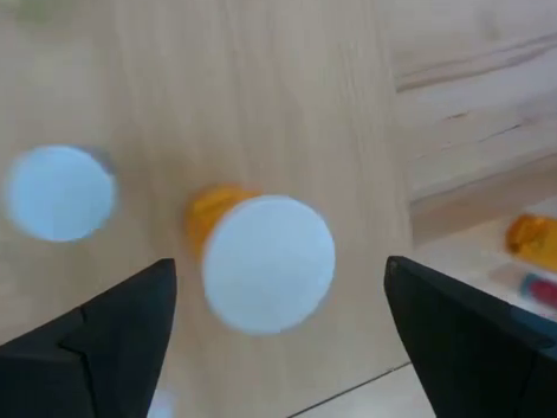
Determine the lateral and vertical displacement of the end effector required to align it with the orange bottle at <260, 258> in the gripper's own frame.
left 0.6 centimeters, up 0.0 centimeters

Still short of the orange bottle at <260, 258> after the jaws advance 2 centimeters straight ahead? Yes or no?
no

